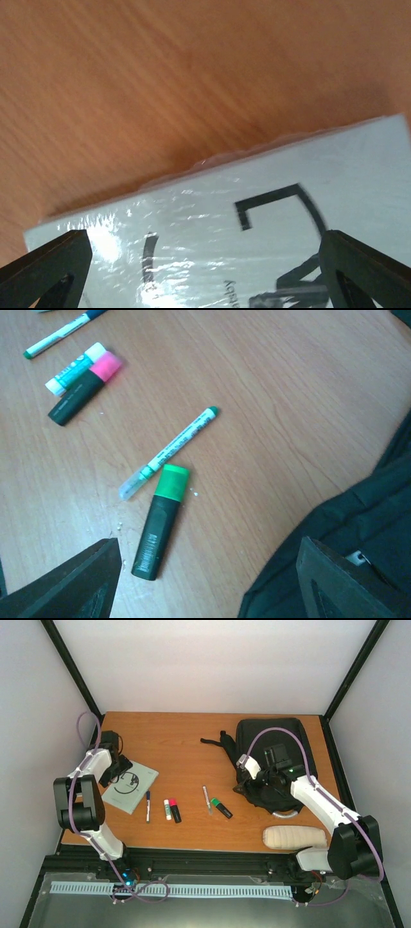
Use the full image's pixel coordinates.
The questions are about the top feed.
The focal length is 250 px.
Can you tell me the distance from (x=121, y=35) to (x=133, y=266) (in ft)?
0.434

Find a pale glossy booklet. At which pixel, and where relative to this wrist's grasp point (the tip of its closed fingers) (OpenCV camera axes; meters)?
[257,237], offset (0.029, 0.010, 0.040)

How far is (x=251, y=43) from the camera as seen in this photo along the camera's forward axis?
145mm

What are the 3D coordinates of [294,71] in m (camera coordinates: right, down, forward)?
(0.054, -0.049, 0.146)

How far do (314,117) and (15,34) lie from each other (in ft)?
0.601

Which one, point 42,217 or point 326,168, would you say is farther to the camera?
point 42,217

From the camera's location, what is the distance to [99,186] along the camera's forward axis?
15.3cm

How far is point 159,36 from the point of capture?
5.73 inches

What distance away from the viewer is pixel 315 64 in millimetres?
146

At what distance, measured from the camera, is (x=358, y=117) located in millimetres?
148

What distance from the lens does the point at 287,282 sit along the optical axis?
5.41 inches

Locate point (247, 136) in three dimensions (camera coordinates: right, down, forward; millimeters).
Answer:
(27, -11, 150)

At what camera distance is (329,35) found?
14.4 centimetres

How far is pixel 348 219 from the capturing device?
0.439ft

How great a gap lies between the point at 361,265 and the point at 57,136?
16.2cm

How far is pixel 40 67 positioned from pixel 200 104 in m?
0.098

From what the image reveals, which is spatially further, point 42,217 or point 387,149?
point 42,217
